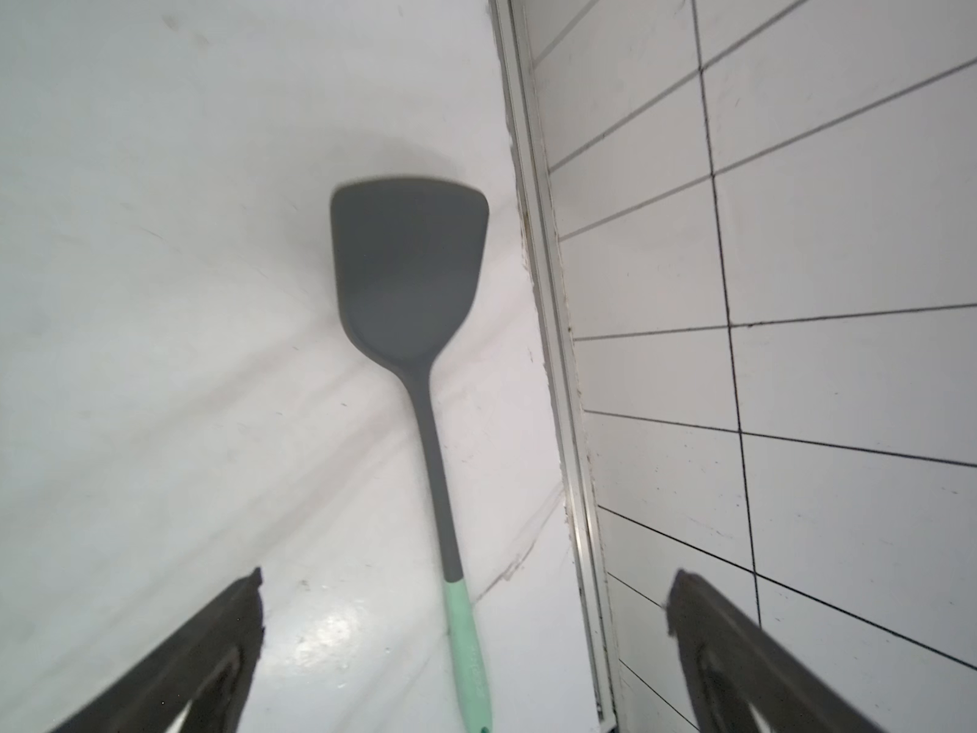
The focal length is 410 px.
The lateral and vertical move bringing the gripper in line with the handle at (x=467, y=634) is 0.1cm right and 15.6cm down.
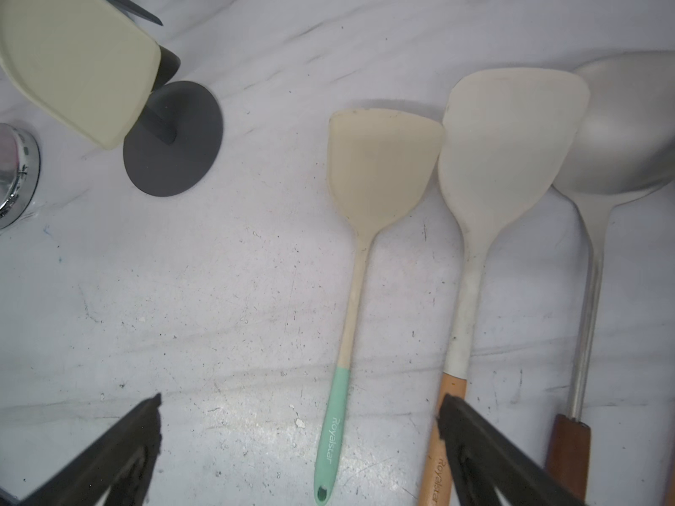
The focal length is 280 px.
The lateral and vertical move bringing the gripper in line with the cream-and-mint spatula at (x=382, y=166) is 7.2cm right and 4.0cm up.
